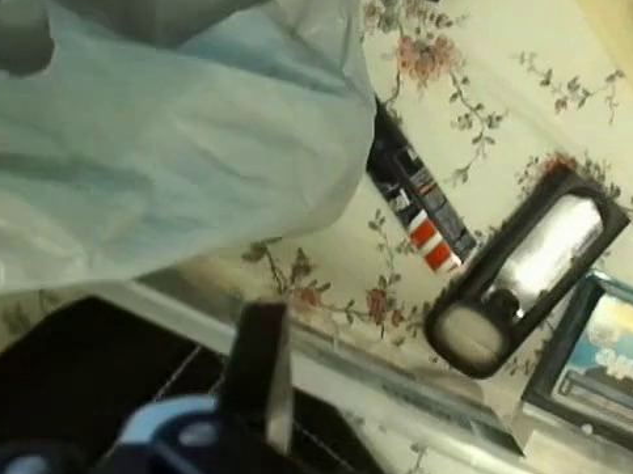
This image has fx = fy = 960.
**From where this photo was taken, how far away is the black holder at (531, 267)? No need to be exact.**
Looks like 63 centimeters.

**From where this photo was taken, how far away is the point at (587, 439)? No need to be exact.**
Looks like 66 centimeters.

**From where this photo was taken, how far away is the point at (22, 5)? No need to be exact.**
Looks like 45 centimeters.

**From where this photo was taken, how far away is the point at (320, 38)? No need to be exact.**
Looks like 57 centimeters.

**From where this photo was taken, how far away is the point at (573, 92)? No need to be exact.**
Looks like 62 centimeters.

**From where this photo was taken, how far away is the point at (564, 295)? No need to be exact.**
Looks like 64 centimeters.

